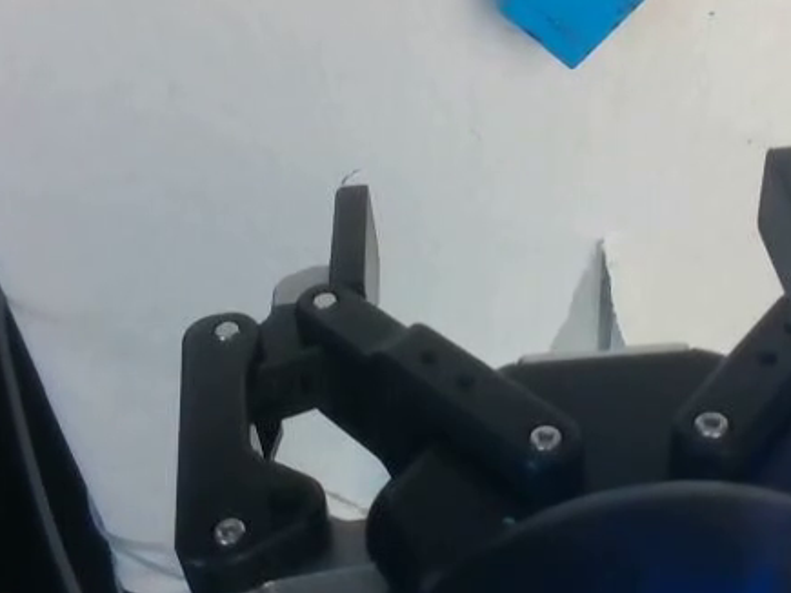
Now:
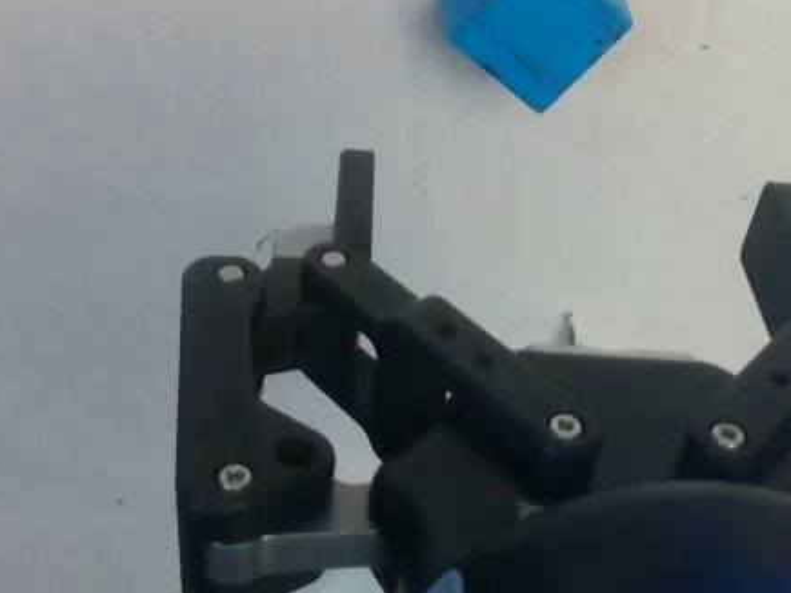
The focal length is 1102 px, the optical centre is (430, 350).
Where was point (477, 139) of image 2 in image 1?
[523, 91]
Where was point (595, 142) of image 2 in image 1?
[622, 94]
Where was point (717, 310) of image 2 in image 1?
[728, 238]
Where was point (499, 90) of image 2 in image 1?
[540, 50]
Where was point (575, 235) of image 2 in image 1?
[606, 173]
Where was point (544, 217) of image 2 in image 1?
[580, 157]
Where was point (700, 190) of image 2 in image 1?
[712, 134]
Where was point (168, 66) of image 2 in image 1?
[272, 33]
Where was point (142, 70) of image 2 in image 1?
[252, 36]
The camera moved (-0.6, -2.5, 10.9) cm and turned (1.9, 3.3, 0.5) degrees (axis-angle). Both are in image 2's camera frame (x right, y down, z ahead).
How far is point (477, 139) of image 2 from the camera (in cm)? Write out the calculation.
Same point in image 1: (523, 91)
Lens distortion: small
Without the rotation = (523, 91) rotated by (-1.9, -3.3, -0.5) degrees = (457, 130)
Disparity in x = 457 - 477 = -20 px
Pixels from centre = 457 - 430 = 27 px
Depth = (focal length * move right - pixels from centre * move ahead) / disparity = (1102 * (-0.6) - 27 * 10.9) / (-20) = (-661.2 - 294.3) / (-20) = -955.5 / (-20) = 47.8 cm
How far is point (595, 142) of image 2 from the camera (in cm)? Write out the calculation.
Same point in image 1: (622, 94)
Lens distortion: small
Without the rotation = (622, 94) rotated by (-1.9, -3.3, -0.5) degrees = (554, 133)
Disparity in x = 554 - 595 = -41 px
Pixels from centre = 554 - 430 = 124 px
Depth = (focal length * move right - pixels from centre * move ahead) / disparity = (1102 * (-0.6) - 124 * 10.9) / (-41) = (-661.2 - 1351.6) / (-41) = -2012.8 / (-41) = 49.1 cm
